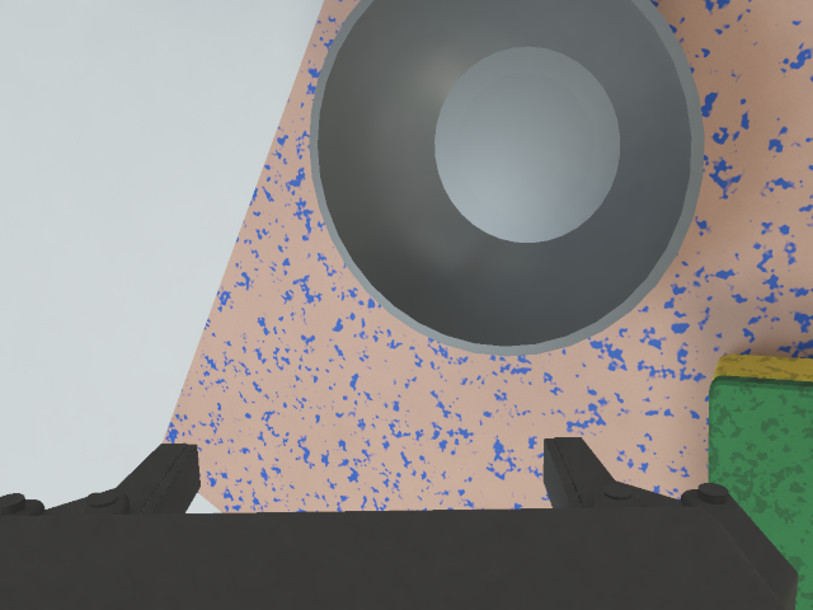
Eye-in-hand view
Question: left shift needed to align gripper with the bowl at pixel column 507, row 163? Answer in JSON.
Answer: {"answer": false}

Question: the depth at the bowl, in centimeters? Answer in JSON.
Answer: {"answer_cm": 24.7}

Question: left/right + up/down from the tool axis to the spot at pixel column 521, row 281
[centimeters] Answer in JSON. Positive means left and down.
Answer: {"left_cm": -4.2, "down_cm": -1.7}

